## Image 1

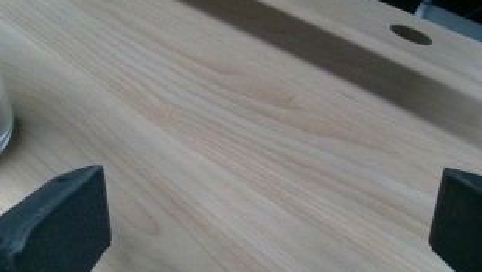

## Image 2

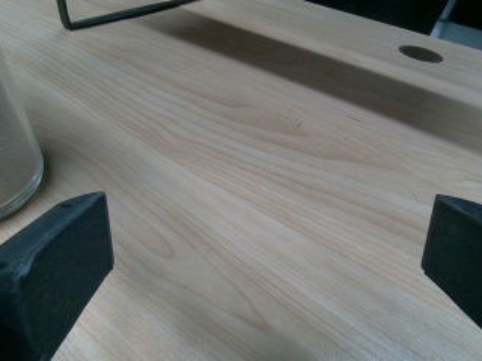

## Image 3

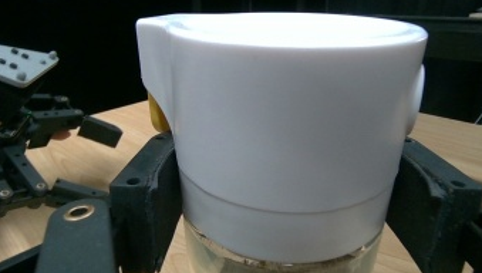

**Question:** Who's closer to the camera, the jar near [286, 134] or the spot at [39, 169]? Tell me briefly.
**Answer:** The nearer one is the jar near [286, 134].

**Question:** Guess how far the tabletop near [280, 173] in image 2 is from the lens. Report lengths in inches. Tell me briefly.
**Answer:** Approximately 9.8 inches.

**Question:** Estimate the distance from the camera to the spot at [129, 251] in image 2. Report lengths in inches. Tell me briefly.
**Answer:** 7.4 inches from the camera.

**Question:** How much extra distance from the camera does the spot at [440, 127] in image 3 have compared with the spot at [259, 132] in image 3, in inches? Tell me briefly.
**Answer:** Around 13.6 inches deeper.

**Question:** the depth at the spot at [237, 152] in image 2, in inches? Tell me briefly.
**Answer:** Its depth is about 10.3 inches.

